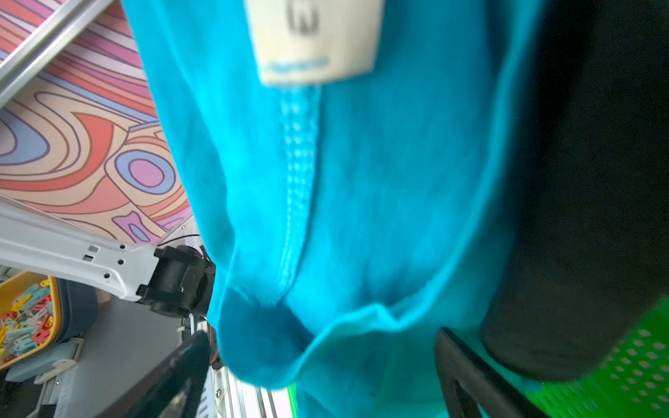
From the jaws, how far left or right is the turquoise t-shirt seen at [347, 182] in meters?
0.006 to the right

Depth to the turquoise t-shirt, please. Use meters. Just the number.
0.060

